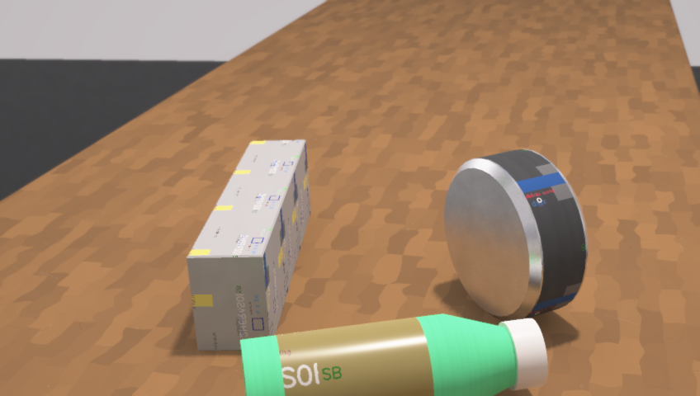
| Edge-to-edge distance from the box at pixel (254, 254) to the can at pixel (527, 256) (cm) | 8.8 |
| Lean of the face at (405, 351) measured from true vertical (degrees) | 53 |
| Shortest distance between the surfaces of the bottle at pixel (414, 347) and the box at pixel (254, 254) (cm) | 4.7 |
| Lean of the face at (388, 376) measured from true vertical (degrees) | 27 |
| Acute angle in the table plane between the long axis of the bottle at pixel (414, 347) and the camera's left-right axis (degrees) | 10 |
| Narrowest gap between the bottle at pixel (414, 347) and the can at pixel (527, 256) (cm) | 2.8 |
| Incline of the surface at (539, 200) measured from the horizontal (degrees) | 43 |
